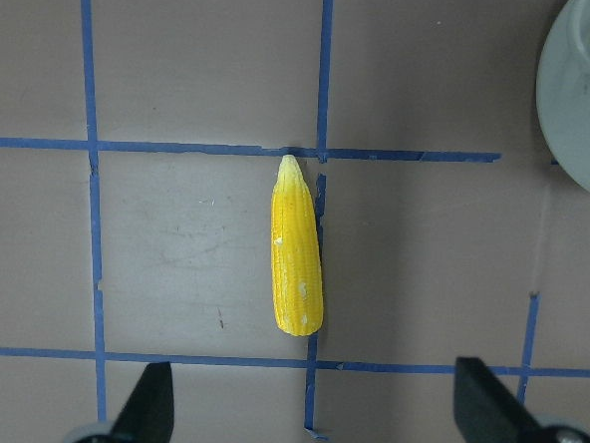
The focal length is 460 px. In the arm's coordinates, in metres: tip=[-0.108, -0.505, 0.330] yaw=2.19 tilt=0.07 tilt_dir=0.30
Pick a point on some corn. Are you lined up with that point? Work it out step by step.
Corn: pixel (296, 273)
Spot straight below the gripper: (293, 211)
Gap right in the image ≈ 0.002 m
Gap up in the image ≈ -0.061 m
Image right, in the arm's axes = (cos(yaw), sin(yaw)) = (cos(2.19), sin(2.19)) = (-0.580, 0.814)
Image up, in the arm's axes = (-sin(yaw), cos(yaw)) = (-0.814, -0.580)
Move = gap right × image right + gap up × image up = 0.002 × (-0.580, 0.814) + (-0.061) × (-0.814, -0.580) = (0.048, 0.037) m
Goal = tip + move = (-0.108, -0.505) + (0.048, 0.037) = (-0.060, -0.468) m
Distance to move = √(0.048² + 0.037²) = 0.061 m
Lined up (within 0.02 m)? 0.061 ≥ 0.02, so no
